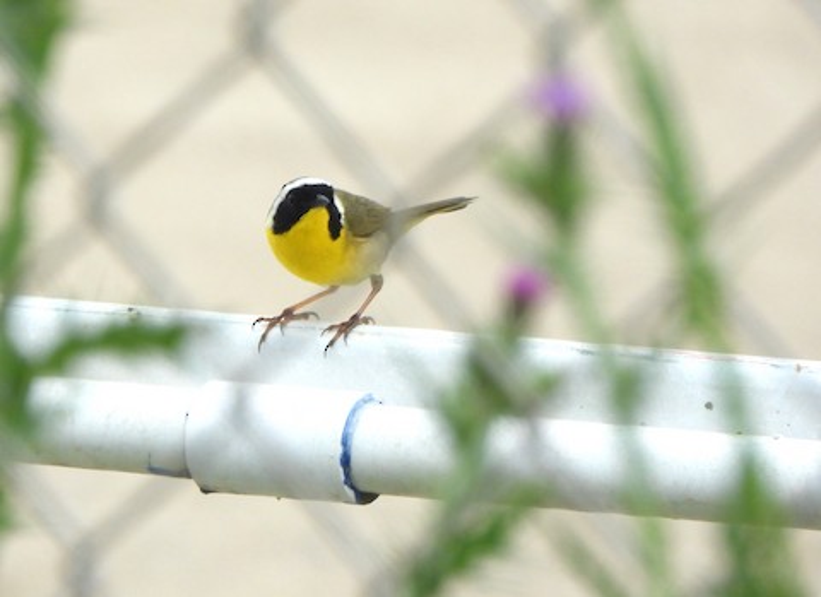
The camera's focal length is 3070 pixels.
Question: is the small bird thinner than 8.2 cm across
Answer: Yes.

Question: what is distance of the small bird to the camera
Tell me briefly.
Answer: 97.1 cm.

